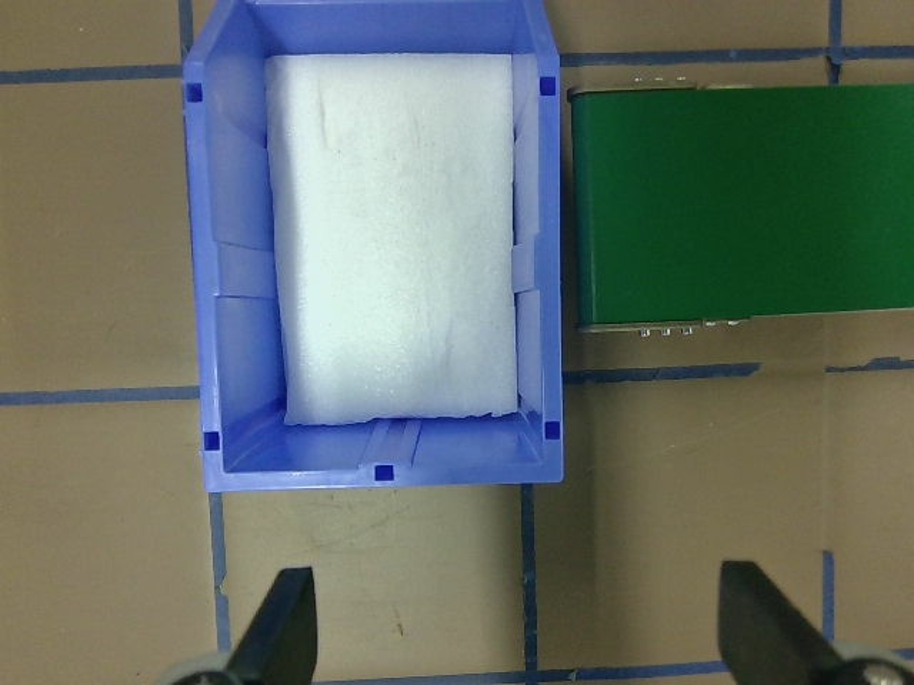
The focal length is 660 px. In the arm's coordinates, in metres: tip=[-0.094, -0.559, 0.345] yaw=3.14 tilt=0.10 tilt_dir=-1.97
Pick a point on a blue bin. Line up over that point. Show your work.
Blue bin: pixel (252, 453)
Spot straight below the gripper: (465, 414)
Gap right in the image ≈ -0.133 m
Gap up in the image ≈ -0.011 m
Image right, in the arm's axes = (cos(yaw), sin(yaw)) = (cos(3.14), sin(3.14)) = (-1.000, 0.002)
Image up, in the arm's axes = (-sin(yaw), cos(yaw)) = (-0.002, -1.000)
Move = gap right × image right + gap up × image up = -0.133 × (-1.000, 0.002) + (-0.011) × (-0.002, -1.000) = (0.133, 0.011) m
Goal = tip + move = (-0.094, -0.559) + (0.133, 0.011) = (0.039, -0.548) m
Distance to move = √(0.133² + 0.011²) = 0.133 m
Lined up to begin with (within 0.02 m)? 0.133 ≥ 0.02, so no
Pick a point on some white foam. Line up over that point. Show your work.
White foam: pixel (392, 146)
Spot straight below the gripper: (465, 414)
Gap right in the image ≈ -0.047 m
Gap up in the image ≈ 0.192 m
Image right, in the arm's axes = (cos(yaw), sin(yaw)) = (cos(3.14), sin(3.14)) = (-1.000, 0.002)
Image up, in the arm's axes = (-sin(yaw), cos(yaw)) = (-0.002, -1.000)
Move = gap right × image right + gap up × image up = -0.047 × (-1.000, 0.002) + 0.192 × (-0.002, -1.000) = (0.047, -0.192) m
Goal = tip + move = (-0.094, -0.559) + (0.047, -0.192) = (-0.047, -0.751) m
Distance to move = √(0.047² + (-0.192)²) = 0.198 m
Lined up to begin with (within 0.02 m)? 0.198 ≥ 0.02, so no
